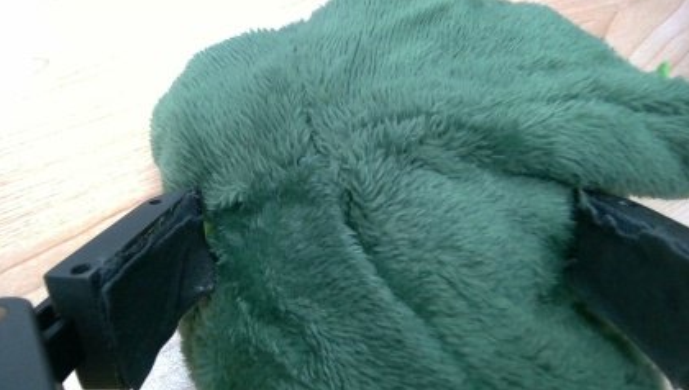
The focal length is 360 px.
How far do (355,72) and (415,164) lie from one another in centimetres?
2.9

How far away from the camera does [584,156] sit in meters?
0.078

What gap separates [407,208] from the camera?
0.078 m

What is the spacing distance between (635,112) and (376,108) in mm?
60

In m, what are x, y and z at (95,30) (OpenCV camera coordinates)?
(-0.123, -0.081, 0.173)

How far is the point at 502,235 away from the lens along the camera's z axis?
7.7 centimetres

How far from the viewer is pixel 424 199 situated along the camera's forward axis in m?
0.078

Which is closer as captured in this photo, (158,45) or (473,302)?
(473,302)

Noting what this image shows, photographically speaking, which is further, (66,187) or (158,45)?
(158,45)

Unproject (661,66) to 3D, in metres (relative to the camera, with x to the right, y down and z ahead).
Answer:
(0.167, -0.068, 0.186)

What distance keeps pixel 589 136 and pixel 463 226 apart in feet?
0.115

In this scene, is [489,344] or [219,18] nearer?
[489,344]

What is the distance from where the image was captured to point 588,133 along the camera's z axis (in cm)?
7.9

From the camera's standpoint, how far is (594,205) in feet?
0.249

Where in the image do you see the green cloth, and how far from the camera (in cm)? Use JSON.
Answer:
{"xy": [424, 202], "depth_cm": 7.8}

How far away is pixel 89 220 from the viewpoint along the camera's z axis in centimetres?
11.9

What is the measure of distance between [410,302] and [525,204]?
0.034m

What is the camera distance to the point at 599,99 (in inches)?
3.29
